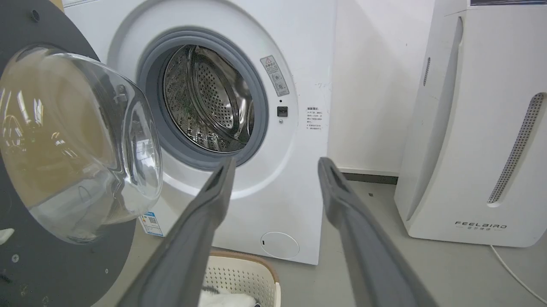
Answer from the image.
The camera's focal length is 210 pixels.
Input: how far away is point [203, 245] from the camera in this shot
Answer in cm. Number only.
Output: 6.9
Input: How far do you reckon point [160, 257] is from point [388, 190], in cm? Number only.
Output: 105.1
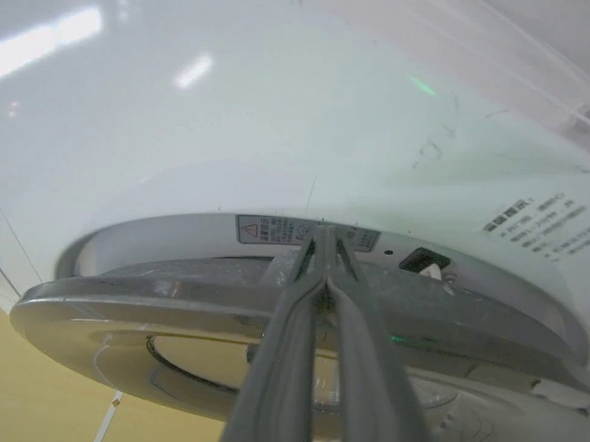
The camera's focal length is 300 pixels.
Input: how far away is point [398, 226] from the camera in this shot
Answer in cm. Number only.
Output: 12.9
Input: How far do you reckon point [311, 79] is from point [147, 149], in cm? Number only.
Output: 7.1
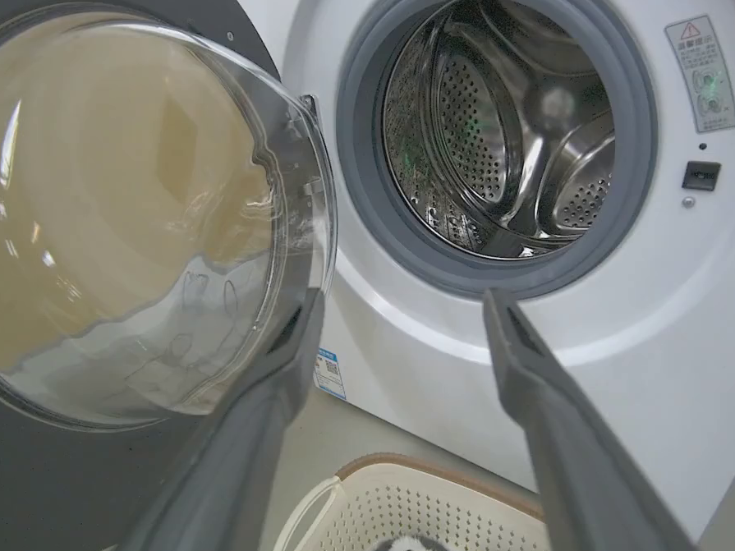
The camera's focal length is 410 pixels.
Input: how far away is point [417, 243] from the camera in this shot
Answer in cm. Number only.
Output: 52.7
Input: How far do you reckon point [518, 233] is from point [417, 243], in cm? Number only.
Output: 36.3
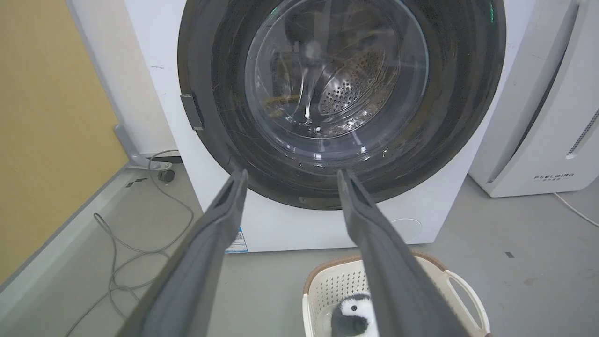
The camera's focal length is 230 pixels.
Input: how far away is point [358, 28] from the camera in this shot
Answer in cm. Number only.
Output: 35.4
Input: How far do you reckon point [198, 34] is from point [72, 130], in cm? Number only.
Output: 77.0
